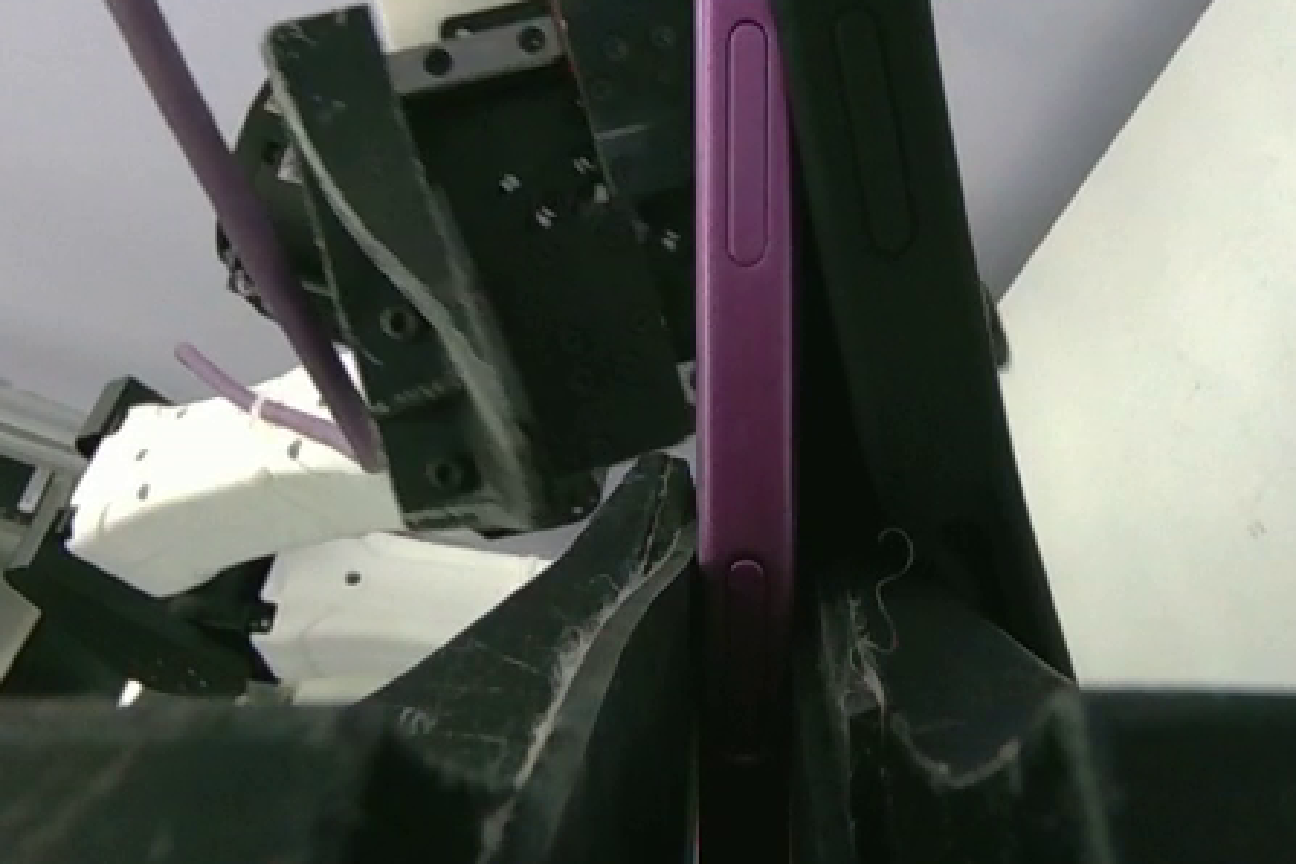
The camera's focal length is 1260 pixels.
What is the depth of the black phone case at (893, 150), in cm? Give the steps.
Actual span ≈ 1.2 cm
Endpoints: (797, 168), (951, 141)
Apparent span = √((951 - 797)² + (168 - 141)²) = 156 px
Distance = focal length · actual span / apparent span = 1260 · 1.2 / 156 = 9.7 cm
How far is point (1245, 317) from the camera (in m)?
0.550
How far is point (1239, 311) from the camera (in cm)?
55.5
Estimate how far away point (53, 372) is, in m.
0.810
